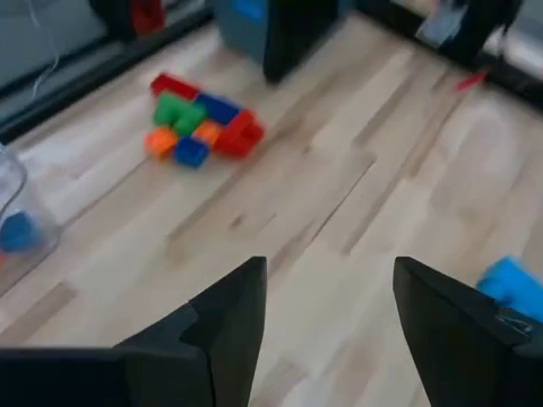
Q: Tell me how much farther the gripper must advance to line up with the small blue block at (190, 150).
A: The small blue block at (190, 150): 34.4 centimetres.
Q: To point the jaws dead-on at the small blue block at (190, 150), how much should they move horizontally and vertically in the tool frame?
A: It's 14.3 centimetres to the left and 3.2 centimetres down.
